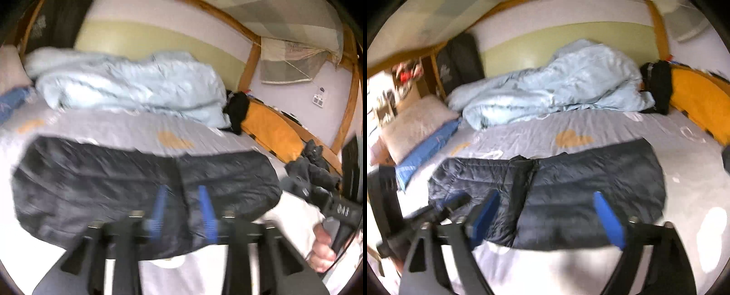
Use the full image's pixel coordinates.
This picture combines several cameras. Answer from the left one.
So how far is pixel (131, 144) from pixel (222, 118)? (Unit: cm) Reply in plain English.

Around 54.7 centimeters, point to point.

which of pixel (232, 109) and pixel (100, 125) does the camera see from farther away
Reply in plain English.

Pixel (232, 109) is more distant.

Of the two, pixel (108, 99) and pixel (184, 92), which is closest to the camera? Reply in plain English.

That's pixel (108, 99).

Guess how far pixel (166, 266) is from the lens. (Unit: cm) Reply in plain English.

Approximately 16.4 centimeters.

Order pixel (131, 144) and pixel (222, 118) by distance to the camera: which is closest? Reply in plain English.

The closer one is pixel (131, 144).

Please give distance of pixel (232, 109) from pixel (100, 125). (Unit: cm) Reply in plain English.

I'd say 83.1 centimeters.

